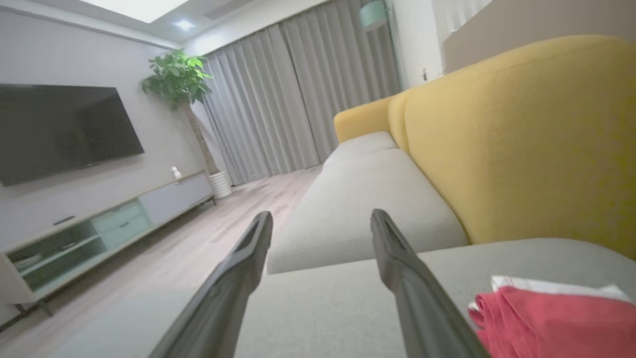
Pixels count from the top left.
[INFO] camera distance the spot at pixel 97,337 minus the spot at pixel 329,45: -9.6 feet
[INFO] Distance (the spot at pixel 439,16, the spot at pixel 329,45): 7.5 feet
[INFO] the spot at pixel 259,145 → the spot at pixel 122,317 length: 12.4 feet
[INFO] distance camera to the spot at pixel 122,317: 1.8 feet
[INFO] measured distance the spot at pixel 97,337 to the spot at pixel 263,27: 13.1 feet
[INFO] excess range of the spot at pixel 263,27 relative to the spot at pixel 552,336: 10.5 feet
